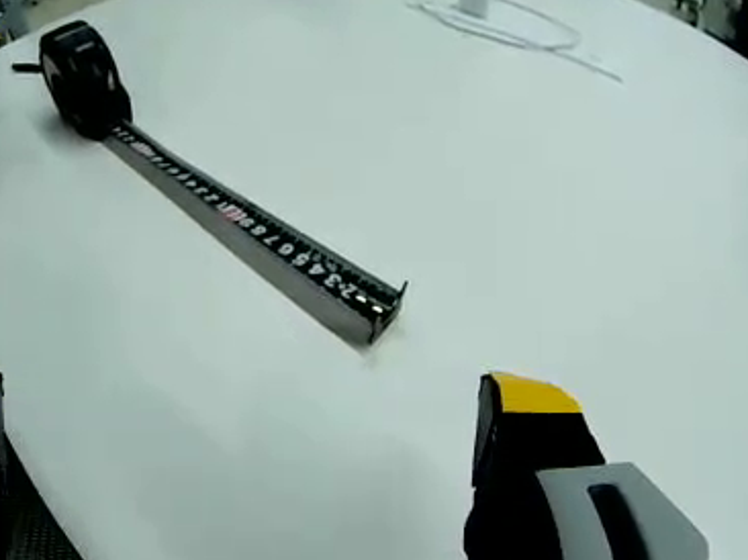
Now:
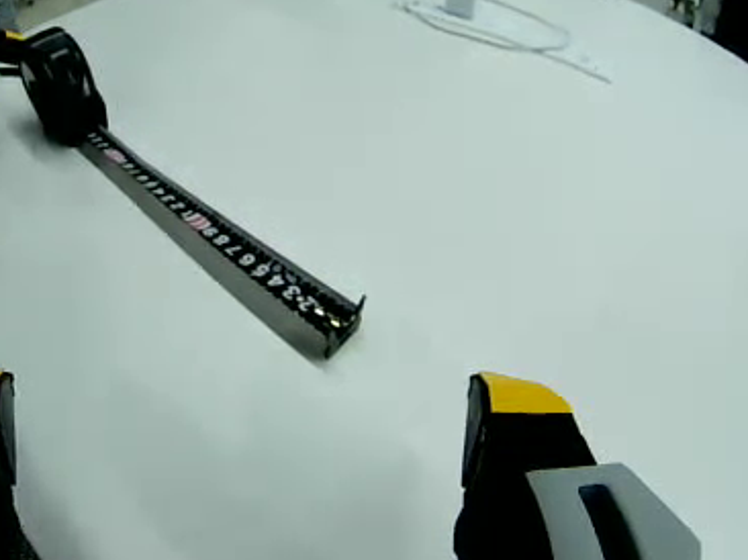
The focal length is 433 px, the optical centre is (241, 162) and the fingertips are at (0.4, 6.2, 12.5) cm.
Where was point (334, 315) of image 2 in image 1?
[378, 301]
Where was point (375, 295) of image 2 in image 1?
[411, 283]
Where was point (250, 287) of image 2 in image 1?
[291, 275]
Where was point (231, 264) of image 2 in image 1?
[271, 254]
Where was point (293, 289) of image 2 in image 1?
[334, 277]
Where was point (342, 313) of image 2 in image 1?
[384, 299]
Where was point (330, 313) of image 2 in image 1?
[373, 299]
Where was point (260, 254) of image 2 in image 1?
[299, 243]
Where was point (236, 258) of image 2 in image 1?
[275, 248]
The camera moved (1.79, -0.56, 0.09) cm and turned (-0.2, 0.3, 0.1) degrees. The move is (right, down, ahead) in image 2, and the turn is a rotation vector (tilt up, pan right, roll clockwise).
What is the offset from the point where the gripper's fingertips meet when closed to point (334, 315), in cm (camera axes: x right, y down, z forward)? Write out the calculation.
Match in image 1: (378, 301)
Lens distortion: too large to triangulate
Depth by eye ≈ 17.5 cm
Right of the camera ≈ 4.0 cm
Down from the camera ≈ 6.5 cm
Offset = (right, down, depth) − fingertips = (4.0, 6.5, 17.5) − (0.4, 6.2, 12.5) = (3.6, 0.3, 5.0) cm
Would the fingertips close on that exact spot? no
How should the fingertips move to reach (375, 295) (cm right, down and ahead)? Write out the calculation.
Match in image 1: (411, 283)
Lens distortion: too large to triangulate
Depth by eye ≈ 19.4 cm
Right of the camera ≈ 6.4 cm
Down from the camera ≈ 6.3 cm
Offset = (right, down, depth) − fingertips = (6.4, 6.3, 19.4) − (0.4, 6.2, 12.5) = (6.0, 0.1, 6.9) cm
Would the fingertips close on that exact spot? no
